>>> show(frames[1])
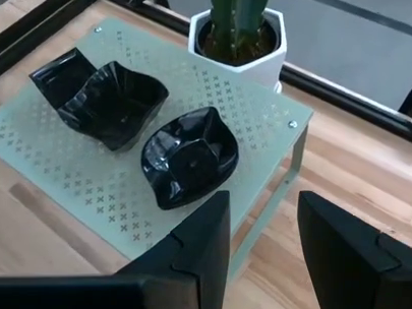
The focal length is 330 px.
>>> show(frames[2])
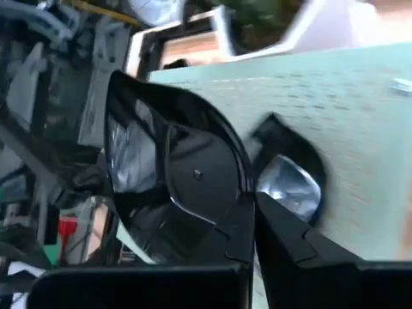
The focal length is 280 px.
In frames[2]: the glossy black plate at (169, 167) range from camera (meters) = 0.140
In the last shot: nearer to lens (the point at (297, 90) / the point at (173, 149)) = point at (173, 149)
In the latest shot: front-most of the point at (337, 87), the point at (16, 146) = point at (337, 87)
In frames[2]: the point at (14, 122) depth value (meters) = 0.611
